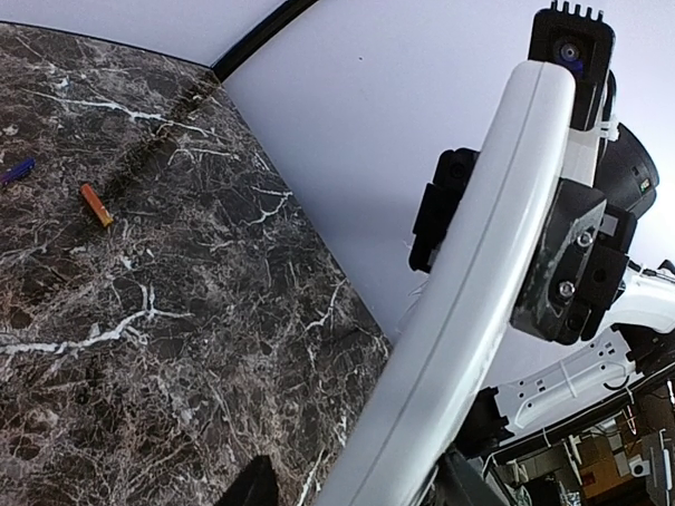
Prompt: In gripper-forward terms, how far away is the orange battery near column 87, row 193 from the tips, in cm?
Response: 21.2

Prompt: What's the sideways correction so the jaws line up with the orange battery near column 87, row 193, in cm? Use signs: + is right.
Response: -22.8

